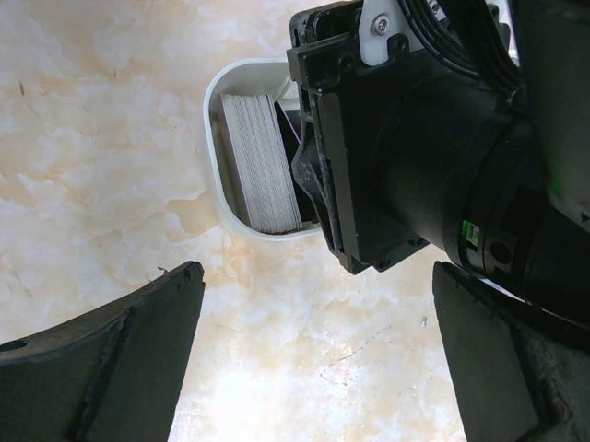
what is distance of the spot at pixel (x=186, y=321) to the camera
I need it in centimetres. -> 13.4 centimetres
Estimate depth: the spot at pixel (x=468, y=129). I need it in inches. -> 4.1 inches
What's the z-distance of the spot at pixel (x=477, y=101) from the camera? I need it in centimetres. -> 10.6 centimetres
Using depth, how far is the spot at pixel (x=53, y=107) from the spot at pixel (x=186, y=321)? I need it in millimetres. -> 211 millimetres
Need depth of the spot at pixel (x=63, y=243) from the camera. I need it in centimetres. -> 26.1 centimetres
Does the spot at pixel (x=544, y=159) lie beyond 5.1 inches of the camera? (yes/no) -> no
